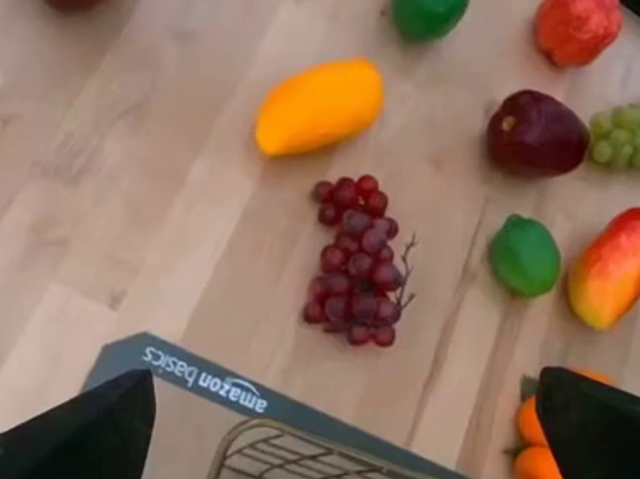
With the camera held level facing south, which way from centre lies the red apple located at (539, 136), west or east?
west
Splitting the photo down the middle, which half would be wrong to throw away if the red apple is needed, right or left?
right
